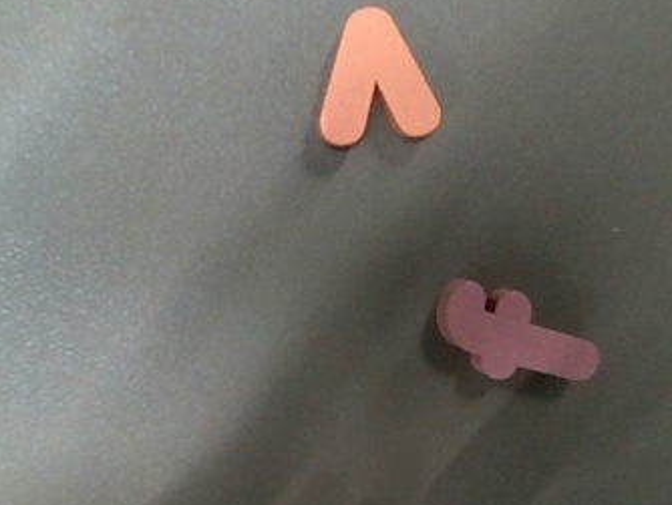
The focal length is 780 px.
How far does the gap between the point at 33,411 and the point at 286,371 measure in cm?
4.8

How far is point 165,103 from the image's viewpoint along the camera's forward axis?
0.477 ft

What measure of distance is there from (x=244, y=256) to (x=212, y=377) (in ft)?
0.079

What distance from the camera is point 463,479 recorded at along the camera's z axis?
0.158m

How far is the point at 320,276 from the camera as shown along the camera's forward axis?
15.1 cm

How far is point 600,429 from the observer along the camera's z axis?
0.531 feet

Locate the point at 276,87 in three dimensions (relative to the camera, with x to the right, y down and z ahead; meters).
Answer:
(-0.011, -0.031, 0.148)

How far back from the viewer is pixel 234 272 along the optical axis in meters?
0.149

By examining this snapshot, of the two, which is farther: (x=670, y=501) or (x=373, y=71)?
(x=670, y=501)

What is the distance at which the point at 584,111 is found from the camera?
0.517 feet

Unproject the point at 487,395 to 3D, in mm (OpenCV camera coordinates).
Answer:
(31, 29, 158)

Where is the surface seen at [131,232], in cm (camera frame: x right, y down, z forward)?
(-3.8, -0.4, 14.6)

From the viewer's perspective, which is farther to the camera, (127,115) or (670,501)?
(670,501)

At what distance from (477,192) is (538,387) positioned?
4.2 cm

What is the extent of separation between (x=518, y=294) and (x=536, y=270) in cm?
1.1

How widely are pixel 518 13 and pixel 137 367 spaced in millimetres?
101

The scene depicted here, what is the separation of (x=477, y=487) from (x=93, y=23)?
0.385ft

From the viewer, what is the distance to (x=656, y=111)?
160 millimetres

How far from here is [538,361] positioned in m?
0.151

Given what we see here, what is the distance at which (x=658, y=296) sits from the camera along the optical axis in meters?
0.162
